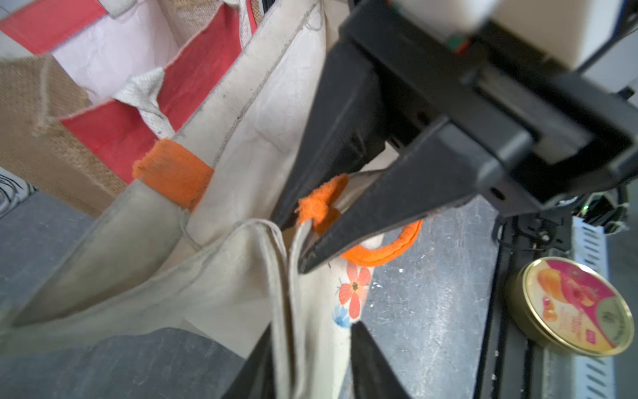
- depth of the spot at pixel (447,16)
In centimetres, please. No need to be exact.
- Depth: 7 centimetres.
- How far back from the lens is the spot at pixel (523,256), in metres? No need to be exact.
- About 0.32 metres.
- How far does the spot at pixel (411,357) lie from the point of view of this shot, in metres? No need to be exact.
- Looks like 0.27 metres.
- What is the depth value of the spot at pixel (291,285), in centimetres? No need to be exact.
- Its depth is about 9 centimetres.
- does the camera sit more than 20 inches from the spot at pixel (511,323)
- Nope
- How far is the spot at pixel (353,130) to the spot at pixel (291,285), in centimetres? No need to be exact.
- Roughly 6 centimetres in a straight line.
